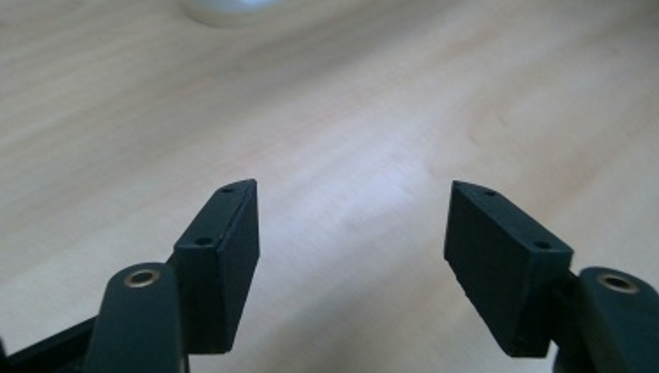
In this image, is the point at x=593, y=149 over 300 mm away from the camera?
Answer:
Nope
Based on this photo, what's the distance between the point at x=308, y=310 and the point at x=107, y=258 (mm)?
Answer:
77 mm
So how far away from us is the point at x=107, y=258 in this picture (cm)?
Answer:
13.7 cm
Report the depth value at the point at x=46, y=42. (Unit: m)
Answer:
0.206 m
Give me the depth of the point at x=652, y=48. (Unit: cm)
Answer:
23.1 cm
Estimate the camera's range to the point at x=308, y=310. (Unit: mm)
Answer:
131 mm
